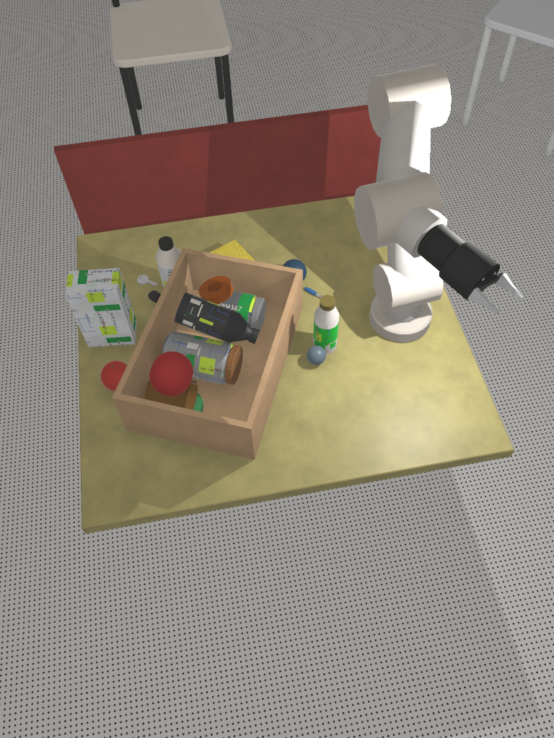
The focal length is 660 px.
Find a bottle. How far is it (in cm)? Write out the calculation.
Location: (326, 324)
Endpoints: (314, 323), (338, 324)
Span in the image = √((338 − 314)² + (324 − 323)²) = 24 px
Actual span ≈ 4.7 cm
Depth = focal length × actual span / span in the image = 660 × 4.7 / 24 = 129.2 cm
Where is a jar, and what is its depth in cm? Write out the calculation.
Location: (207, 357)
Endpoints: (161, 349), (241, 366)
Span in the image = √((241 − 161)² + (366 − 349)²) = 82 px
Actual span ≈ 16.0 cm
Depth = focal length × actual span / span in the image = 660 × 16.0 / 82 = 128.8 cm
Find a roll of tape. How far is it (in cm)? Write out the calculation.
Location: (215, 285)
Endpoints: (201, 298), (230, 283)
Span in the image = √((230 − 201)² + (298 − 283)²) = 33 px
Actual span ≈ 6.7 cm
Depth = focal length × actual span / span in the image = 660 × 6.7 / 33 = 134.0 cm
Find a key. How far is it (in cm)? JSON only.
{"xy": [145, 280], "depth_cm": 148.5}
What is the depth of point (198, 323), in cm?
125.8
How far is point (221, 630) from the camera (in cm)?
172.1
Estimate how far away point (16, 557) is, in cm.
184.2
